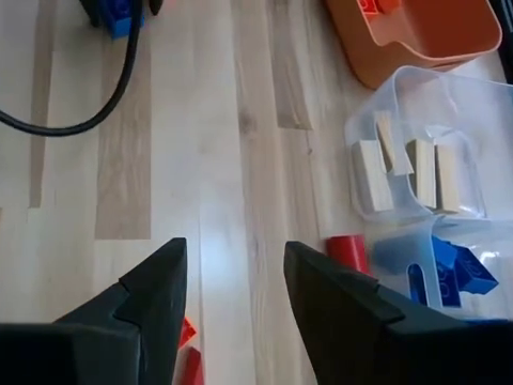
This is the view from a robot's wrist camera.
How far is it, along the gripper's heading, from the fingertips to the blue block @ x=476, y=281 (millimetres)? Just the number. 184
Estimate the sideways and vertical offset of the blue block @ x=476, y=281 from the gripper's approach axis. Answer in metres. right 0.248 / down 0.139
